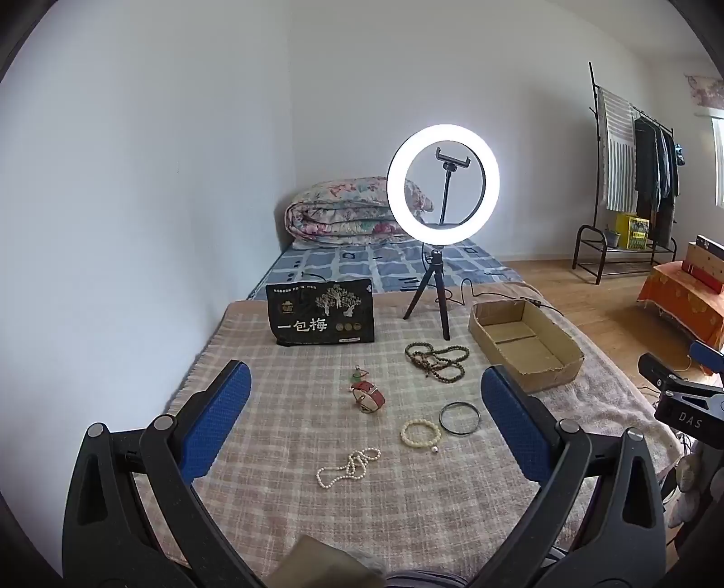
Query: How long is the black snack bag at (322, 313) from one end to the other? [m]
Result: Probably 0.24 metres.
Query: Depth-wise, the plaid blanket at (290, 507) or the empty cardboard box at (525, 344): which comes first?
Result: The plaid blanket.
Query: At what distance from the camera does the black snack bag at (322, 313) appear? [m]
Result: Somewhere near 0.61 metres.
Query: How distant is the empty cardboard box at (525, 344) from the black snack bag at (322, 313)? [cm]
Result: Just about 47 centimetres.
